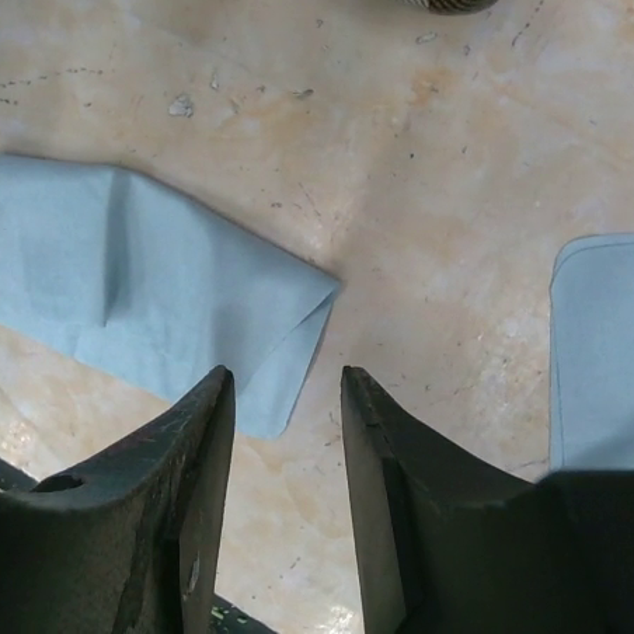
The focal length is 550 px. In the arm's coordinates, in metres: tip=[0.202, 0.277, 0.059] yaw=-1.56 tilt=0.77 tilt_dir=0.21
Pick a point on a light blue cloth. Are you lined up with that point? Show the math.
Light blue cloth: pixel (103, 262)
Going straight down, the gripper lands at: (317, 342)
Gap right in the picture ≈ -0.082 m
Gap up in the picture ≈ 0.027 m
Picture right, in the arm's axes = (cos(yaw), sin(yaw)) = (cos(-1.56), sin(-1.56)) = (0.011, -1.000)
Picture up, in the arm's axes = (-sin(yaw), cos(yaw)) = (1.000, 0.011)
Move = gap right * picture right + gap up * picture up = -0.082 * (0.011, -1.000) + 0.027 * (1.000, 0.011) = (0.026, 0.082) m
New position = tip + move = (0.202, 0.277) + (0.026, 0.082) = (0.228, 0.359) m
Distance to move = sqrt(0.026^2 + 0.082^2) = 0.086 m
Lined up (within 0.02 m)? 0.086 >= 0.02, so no
